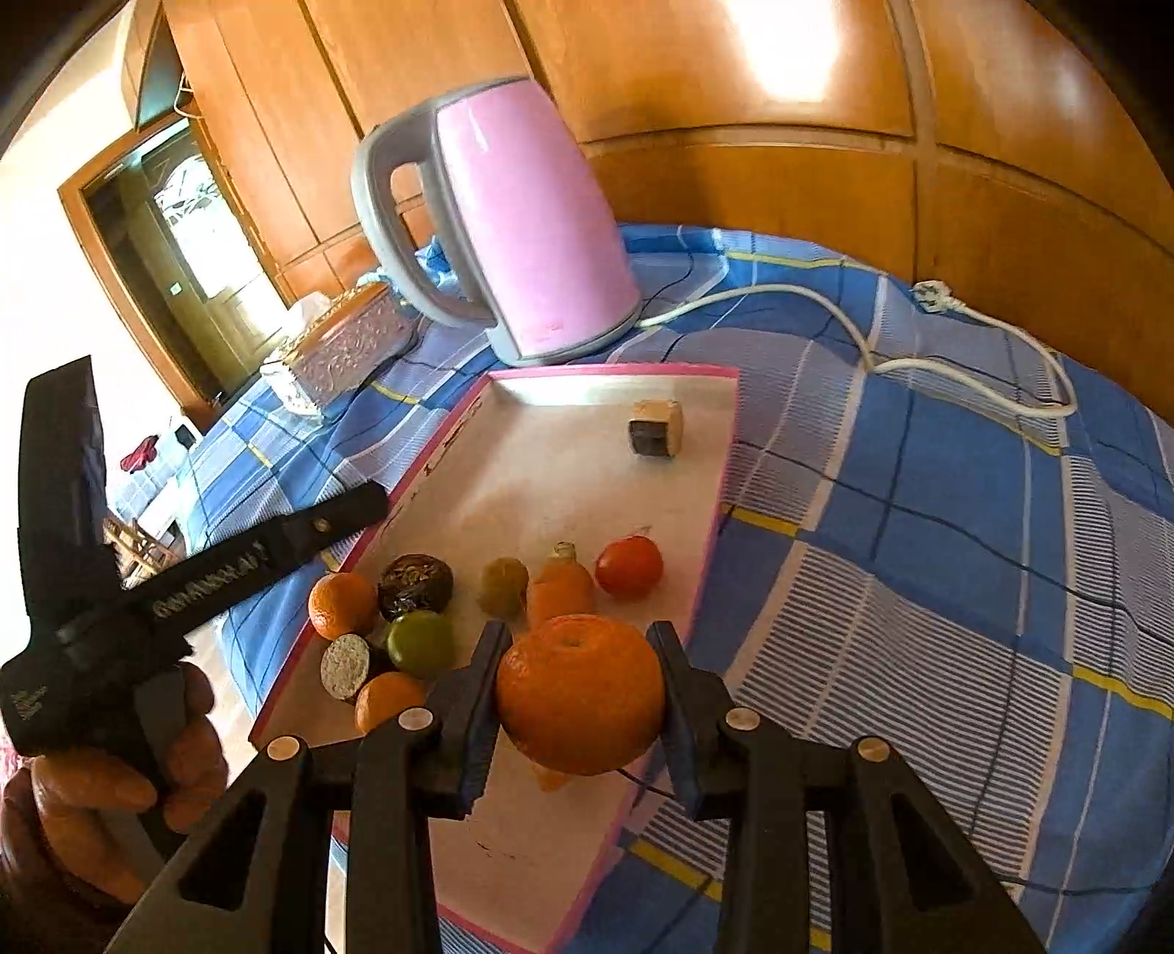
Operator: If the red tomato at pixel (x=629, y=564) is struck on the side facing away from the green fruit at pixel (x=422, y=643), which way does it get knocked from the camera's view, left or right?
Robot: left
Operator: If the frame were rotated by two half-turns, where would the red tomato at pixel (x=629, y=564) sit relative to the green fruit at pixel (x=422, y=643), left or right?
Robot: right
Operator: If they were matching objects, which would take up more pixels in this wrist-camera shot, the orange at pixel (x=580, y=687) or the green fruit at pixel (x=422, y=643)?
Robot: the orange
